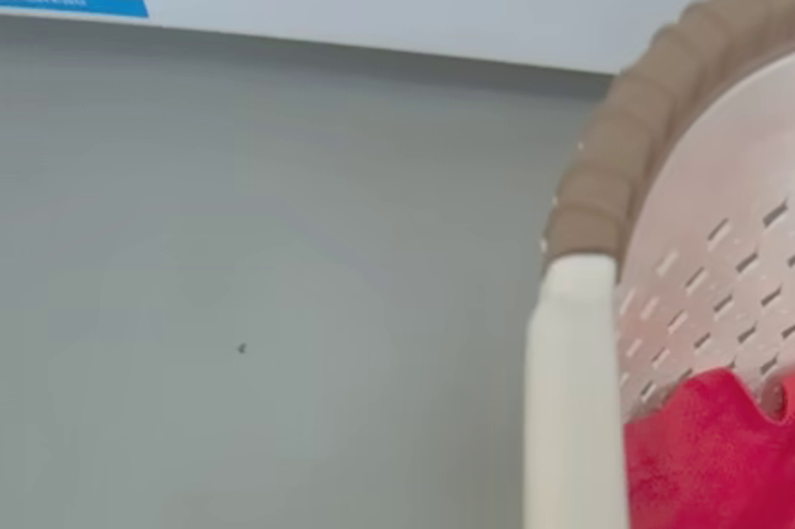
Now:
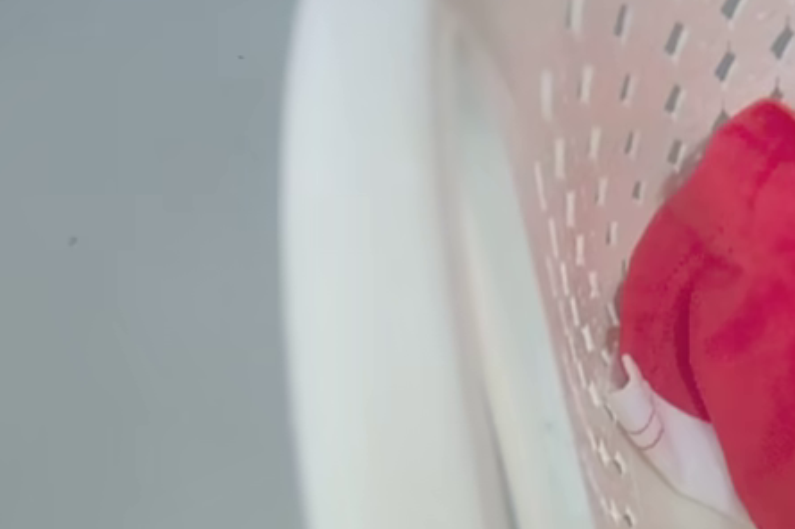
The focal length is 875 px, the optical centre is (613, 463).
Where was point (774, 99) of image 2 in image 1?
[728, 369]
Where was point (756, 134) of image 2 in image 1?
[709, 391]
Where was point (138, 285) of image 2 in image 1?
[161, 378]
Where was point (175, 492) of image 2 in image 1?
out of view
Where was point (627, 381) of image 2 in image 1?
out of view
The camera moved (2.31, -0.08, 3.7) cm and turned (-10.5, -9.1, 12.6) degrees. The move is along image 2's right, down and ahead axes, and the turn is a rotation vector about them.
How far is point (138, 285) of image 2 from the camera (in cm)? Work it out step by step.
Same point in image 1: (161, 378)
Lens distortion: small
Corrected for the turn = (161, 378) rotated by (10.5, 9.1, -12.6) degrees = (292, 307)
Parallax in x = 292 - 138 = 154 px
Pixels from centre = 292 - 613 = -321 px
Depth = (focal length * move right - pixels from centre * move ahead) / parallax = (875 * 2.31 - (-321) * 3.7) / 154 = (2021.25 - (-1187.7)) / 154 = 3208.95 / 154 = 20.8 cm
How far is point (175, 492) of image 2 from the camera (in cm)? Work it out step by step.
Same point in image 1: out of view, so can't triangulate
Depth: about 20.4 cm
